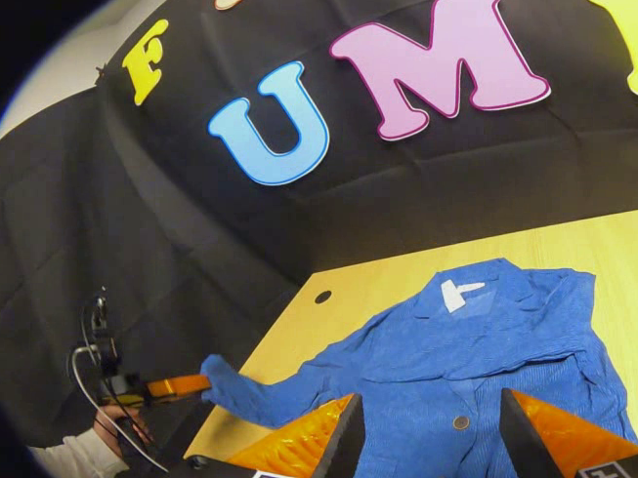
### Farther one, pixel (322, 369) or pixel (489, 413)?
pixel (322, 369)

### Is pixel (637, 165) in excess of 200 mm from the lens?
yes

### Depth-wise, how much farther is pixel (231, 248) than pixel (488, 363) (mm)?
765

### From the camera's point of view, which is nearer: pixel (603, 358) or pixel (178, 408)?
pixel (603, 358)

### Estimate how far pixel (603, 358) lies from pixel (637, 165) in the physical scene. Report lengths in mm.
460

